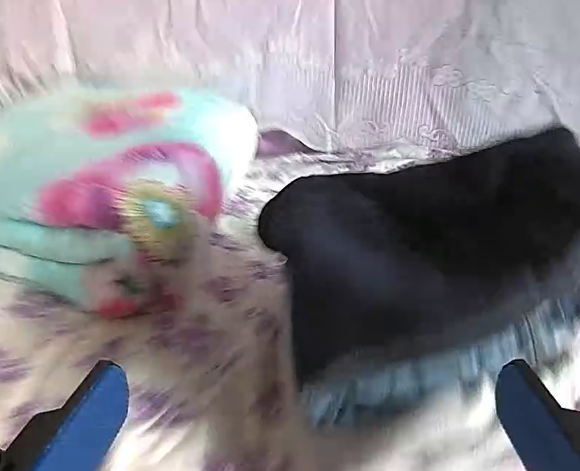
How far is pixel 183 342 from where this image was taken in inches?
15.38

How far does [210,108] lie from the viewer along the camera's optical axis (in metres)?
0.640

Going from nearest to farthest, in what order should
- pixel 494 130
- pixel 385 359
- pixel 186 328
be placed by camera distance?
pixel 385 359 → pixel 186 328 → pixel 494 130

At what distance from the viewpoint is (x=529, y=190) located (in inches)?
11.10

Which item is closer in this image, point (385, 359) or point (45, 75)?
point (385, 359)

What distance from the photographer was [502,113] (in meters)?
0.668

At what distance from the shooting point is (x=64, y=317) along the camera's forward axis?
0.388m

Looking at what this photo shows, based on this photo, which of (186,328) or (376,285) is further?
(186,328)

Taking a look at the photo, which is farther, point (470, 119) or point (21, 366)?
point (470, 119)

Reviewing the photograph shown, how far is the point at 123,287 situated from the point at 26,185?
151 millimetres

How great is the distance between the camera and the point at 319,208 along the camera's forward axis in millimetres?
317

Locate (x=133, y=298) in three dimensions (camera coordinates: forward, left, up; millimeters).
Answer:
(405, 148, -59)

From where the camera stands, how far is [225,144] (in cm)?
59.8

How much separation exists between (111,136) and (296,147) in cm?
35.1

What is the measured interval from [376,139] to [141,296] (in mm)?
491

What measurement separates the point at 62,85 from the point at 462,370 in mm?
761

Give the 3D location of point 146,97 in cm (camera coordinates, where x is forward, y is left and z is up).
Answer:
(64.1, 21.9, 20.9)

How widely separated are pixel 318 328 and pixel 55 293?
286 millimetres

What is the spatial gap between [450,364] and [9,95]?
2.802 feet

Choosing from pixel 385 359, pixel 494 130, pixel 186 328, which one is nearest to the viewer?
pixel 385 359

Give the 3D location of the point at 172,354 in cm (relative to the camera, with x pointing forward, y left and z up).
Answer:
(37.3, 10.2, -10.3)

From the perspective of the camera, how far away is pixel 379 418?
264mm

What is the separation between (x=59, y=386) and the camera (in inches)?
12.43
